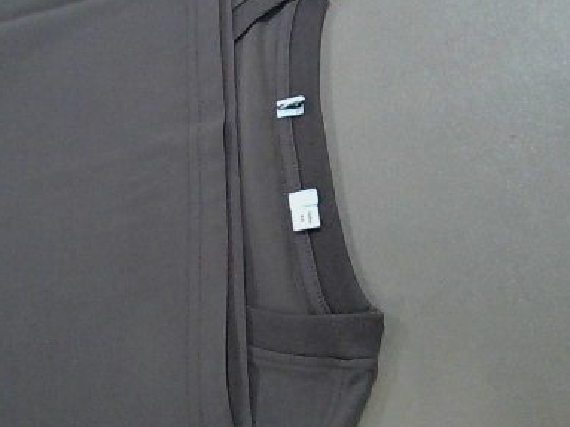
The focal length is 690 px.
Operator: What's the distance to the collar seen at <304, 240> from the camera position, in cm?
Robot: 30.3 cm
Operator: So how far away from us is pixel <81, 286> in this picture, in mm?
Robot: 334 mm
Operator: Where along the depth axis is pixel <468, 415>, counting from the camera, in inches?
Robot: 10.2 in
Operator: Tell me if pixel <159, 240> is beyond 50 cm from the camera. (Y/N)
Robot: N
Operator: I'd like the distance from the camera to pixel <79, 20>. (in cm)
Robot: 40.1 cm
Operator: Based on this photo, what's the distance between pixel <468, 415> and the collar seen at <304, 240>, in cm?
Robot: 9.9 cm
